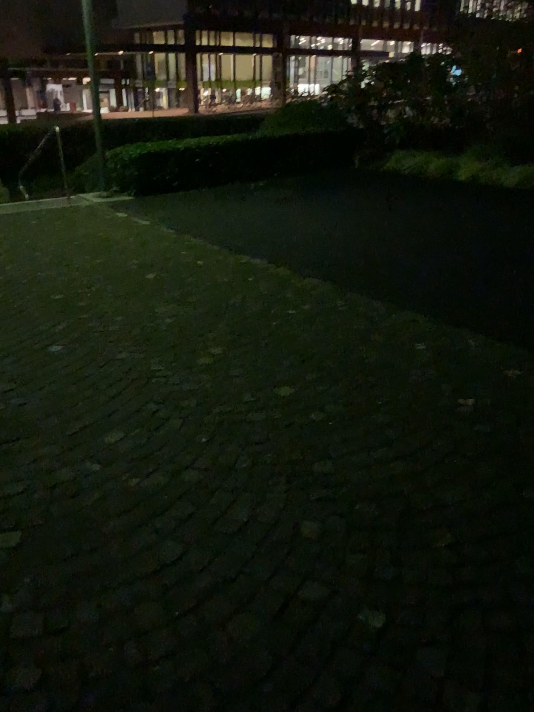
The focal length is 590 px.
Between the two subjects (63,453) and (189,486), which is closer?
(189,486)

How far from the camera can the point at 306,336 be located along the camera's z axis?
3.85 m

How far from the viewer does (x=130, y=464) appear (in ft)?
8.47

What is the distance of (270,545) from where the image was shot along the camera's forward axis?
2.12 m

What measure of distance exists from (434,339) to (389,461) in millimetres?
1460

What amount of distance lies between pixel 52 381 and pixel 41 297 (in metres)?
1.53

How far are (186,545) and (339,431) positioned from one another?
3.21 ft

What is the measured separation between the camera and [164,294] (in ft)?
15.0

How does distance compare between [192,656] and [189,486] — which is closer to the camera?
[192,656]

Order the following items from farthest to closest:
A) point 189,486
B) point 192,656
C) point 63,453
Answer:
point 63,453
point 189,486
point 192,656

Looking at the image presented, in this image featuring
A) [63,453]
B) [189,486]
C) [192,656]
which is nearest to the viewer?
[192,656]

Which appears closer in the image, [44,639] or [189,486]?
[44,639]

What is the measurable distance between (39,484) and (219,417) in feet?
2.91

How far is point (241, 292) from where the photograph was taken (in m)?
4.62

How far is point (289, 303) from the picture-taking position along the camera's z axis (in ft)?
14.5

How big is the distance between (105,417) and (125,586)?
1.14m

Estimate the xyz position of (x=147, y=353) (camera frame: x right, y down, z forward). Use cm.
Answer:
(-72, 3, 362)

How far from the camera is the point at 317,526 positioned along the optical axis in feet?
7.25

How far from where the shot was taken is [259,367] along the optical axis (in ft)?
11.3

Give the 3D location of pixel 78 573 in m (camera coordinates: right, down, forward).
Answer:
(-0.63, 0.76, 2.00)

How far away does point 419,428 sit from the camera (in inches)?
112

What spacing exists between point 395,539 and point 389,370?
1.41 m

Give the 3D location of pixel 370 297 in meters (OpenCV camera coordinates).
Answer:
(0.80, -0.39, 4.53)
